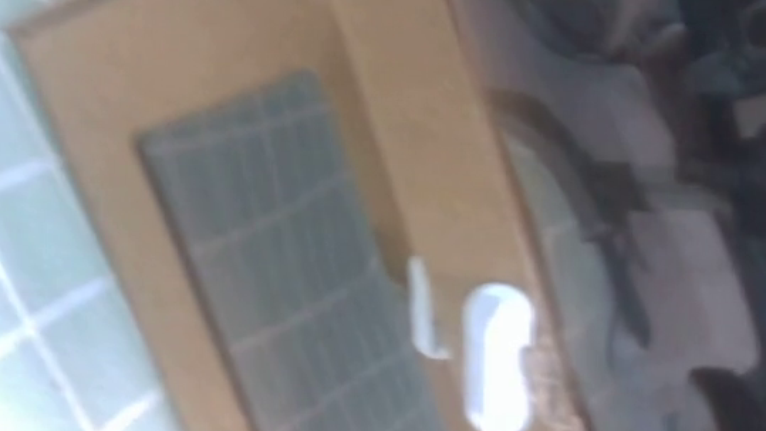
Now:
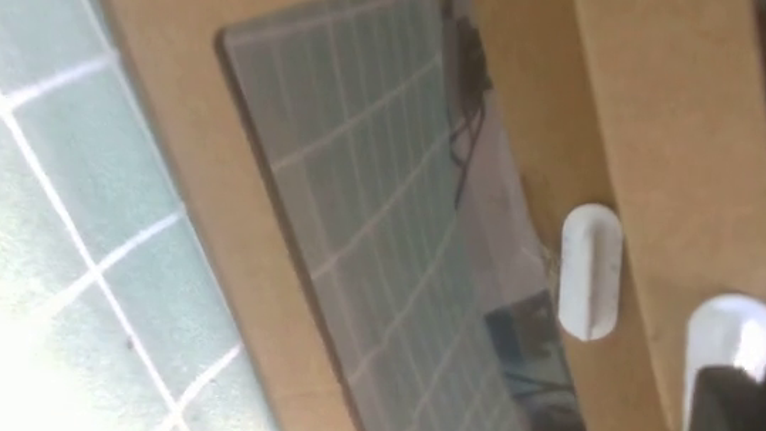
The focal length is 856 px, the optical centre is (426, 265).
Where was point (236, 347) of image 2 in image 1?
[159, 393]
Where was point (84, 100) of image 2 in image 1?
[27, 191]
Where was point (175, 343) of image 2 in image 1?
[98, 388]
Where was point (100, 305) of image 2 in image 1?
[31, 352]
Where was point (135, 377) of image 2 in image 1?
[61, 413]
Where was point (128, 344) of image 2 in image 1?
[55, 386]
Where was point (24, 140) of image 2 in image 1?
out of view
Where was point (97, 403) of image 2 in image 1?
out of view
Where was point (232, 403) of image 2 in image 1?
out of view
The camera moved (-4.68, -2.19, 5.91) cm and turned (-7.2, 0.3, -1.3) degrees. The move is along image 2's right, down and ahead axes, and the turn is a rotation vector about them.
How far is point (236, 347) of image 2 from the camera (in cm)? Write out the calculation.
Same point in image 1: (159, 393)
Lens distortion: small
Corrected for the turn = (159, 393) rotated by (7.2, -0.3, 1.3) degrees = (155, 279)
Shift in x = 155 − 236 = -81 px
Pixels from centre = 155 − 426 = -271 px
Depth = (focal length × move right − pixels from centre × move ahead) ÷ shift = (856 × (-4.68) − (-271) × 5.91) ÷ (-81) = (-4006.08 − (-1601.61)) ÷ (-81) = -2404.47 ÷ (-81) = 29.7 cm
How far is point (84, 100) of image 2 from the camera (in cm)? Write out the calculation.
Same point in image 1: (27, 191)
Lens distortion: small
Corrected for the turn = (27, 191) rotated by (7.2, -0.3, 1.3) degrees = (17, 71)
Shift in x = 17 − 84 = -67 px
Pixels from centre = 17 − 426 = -409 px
Depth = (focal length × move right − pixels from centre × move ahead) ÷ shift = (856 × (-4.68) − (-409) × 5.91) ÷ (-67) = (-4006.08 − (-2417.19)) ÷ (-67) = -1588.89 ÷ (-67) = 23.7 cm
